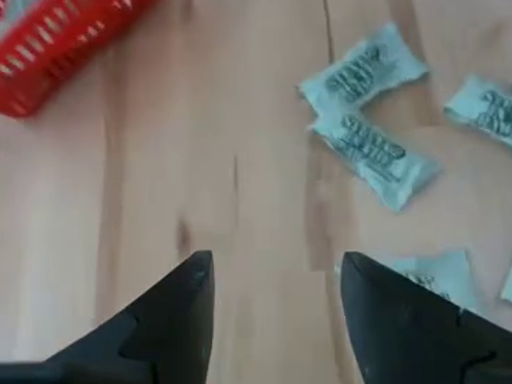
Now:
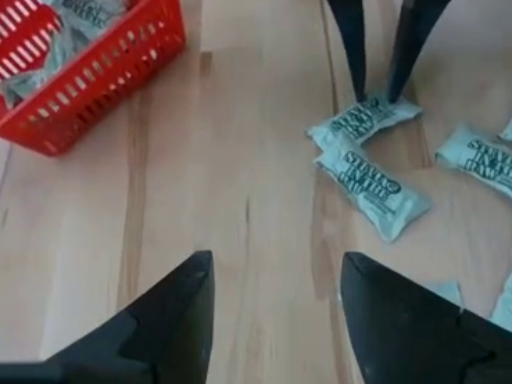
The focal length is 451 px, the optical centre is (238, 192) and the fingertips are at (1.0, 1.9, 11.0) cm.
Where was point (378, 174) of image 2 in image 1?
[379, 139]
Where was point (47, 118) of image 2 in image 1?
[10, 75]
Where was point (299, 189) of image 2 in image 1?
[291, 150]
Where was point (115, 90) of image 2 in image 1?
[86, 43]
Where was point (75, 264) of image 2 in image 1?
[51, 235]
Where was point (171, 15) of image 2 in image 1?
out of view
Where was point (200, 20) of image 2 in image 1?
out of view
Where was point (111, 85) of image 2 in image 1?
[81, 36]
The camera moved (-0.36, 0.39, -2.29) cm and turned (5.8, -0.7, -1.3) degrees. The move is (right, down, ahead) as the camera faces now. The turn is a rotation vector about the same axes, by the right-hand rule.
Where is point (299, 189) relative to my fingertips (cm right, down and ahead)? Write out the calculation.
Same point in image 1: (291, 150)
Lens distortion: small
Corrected for the turn = (291, 150) rotated by (-5.8, 0.7, 1.3) degrees = (297, 197)
Shift in y = 197 - 189 = 8 px, too small to triangulate
Estimated depth ~ 24.8 cm
Right of the camera = (x - centre x) * depth / focal length = (299 - 238) * 24.8 / 451 = 3.4 cm
Down from the camera = (y - centre y) * depth / focal length = (189 - 192) * 24.8 / 451 = -0.2 cm
From the fingertips = (right, down, depth) - fingertips = (3.4, -0.2, 24.8) - (1.0, 1.9, 11.0) = (2.4, -2.1, 13.8) cm
If I closed now, would that point be between the fingertips? no
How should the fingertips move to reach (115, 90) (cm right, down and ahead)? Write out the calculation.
Same point in image 1: (86, 43)
Lens distortion: small
Corrected for the turn = (86, 43) rotated by (-5.8, 0.7, 1.3) degrees = (99, 89)
Shift in x = 99 - 115 = -16 px
Pixels from centre = 99 - 238 = -139 px
Depth = (focal length * move right - pixels from centre * move ahead) / shift = (451 * (-0.36) - (-139) * (-2.29)) / (-16) = (-162.36 - 318.31) / (-16) = -480.67 / (-16) = 30.0 cm
Right of the camera = (x - centre x) * depth / focal length = (115 - 238) * 30.0 / 451 = -8.2 cm
Down from the camera = (y - centre y) * depth / focal length = (90 - 192) * 30.0 / 451 = -6.8 cm
From the fingertips = (right, down, depth) - fingertips = (-8.2, -6.8, 30.0) - (1.0, 1.9, 11.0) = (-9.2, -8.7, 19.0) cm
If I closed now, would that point be between the fingertips? no
